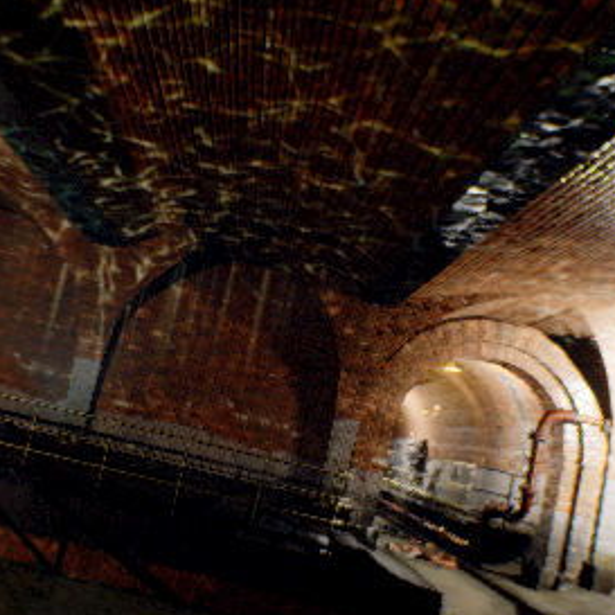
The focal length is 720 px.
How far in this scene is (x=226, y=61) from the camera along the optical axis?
6.48 meters

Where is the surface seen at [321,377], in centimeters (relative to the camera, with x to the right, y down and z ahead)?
(19, 135, 1379)

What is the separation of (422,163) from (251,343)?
282 inches

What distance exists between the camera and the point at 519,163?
20.7ft

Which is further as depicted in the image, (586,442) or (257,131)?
(586,442)

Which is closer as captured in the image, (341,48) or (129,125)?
(341,48)

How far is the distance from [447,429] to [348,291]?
12578 mm

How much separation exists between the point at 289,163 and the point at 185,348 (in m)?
6.08

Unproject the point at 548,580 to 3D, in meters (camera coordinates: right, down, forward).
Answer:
(4.29, 4.98, 13.51)

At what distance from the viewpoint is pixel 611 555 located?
44.5 feet

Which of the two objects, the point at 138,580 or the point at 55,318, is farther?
the point at 55,318

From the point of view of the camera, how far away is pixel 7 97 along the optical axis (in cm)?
689

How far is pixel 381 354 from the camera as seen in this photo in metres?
13.5

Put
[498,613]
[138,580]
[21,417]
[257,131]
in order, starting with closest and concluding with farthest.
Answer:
[257,131]
[138,580]
[498,613]
[21,417]

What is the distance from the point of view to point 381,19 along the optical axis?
17.6ft

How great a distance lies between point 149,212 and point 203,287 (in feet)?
9.67

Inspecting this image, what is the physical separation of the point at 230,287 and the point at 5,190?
4.48m

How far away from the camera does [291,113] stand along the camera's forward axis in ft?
23.7

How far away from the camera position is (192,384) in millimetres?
13550

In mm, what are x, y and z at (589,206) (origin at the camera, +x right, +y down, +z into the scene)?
(2756, -988, 7760)

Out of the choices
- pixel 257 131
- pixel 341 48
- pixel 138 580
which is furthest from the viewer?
pixel 138 580

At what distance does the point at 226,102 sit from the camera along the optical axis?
23.9ft

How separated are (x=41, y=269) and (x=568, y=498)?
428 inches
